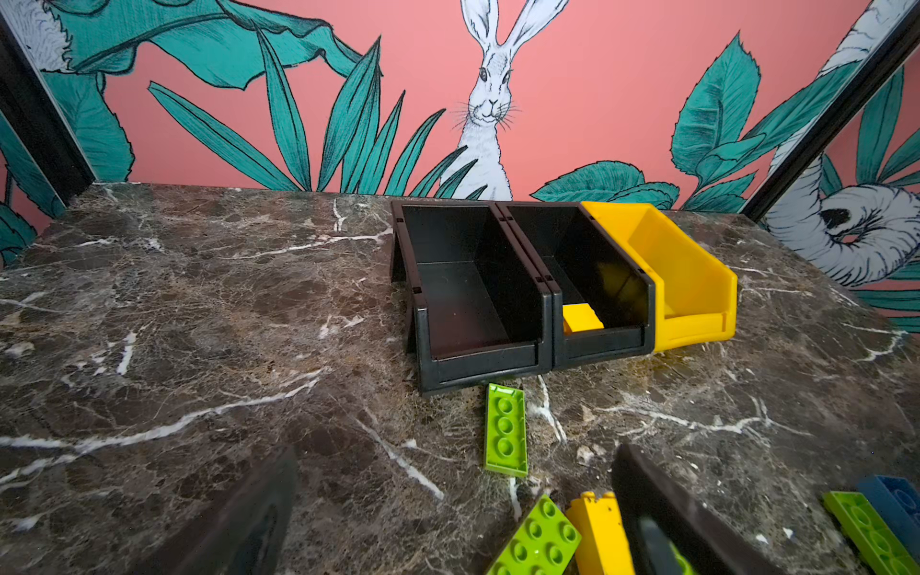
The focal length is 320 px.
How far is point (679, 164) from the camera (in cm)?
62.6
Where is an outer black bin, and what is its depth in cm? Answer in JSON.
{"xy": [480, 298], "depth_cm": 37.1}
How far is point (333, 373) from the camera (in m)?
0.280
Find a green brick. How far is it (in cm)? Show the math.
Pixel: (506, 414)
Edge pixels: (486, 431), (525, 429)
Size in pixels = sqrt((525 - 486)**2 + (431 - 429)**2) = 39 px
True size ~ 3.3 cm
Distance = focal length * true size / size in pixels = 320 * 3.3 / 39 = 27.1 cm
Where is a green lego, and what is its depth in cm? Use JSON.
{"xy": [538, 552], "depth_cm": 20.0}
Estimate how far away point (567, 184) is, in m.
0.601
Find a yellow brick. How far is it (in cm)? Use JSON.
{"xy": [602, 556], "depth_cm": 19.5}
